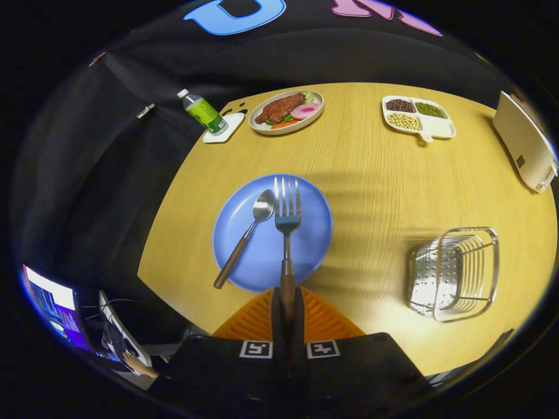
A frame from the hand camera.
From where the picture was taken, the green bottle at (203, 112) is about 445 mm away.
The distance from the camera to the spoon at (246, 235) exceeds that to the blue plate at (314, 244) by 39 mm.
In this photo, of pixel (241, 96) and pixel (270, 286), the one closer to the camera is pixel (270, 286).
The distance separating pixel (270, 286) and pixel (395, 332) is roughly 193 mm.
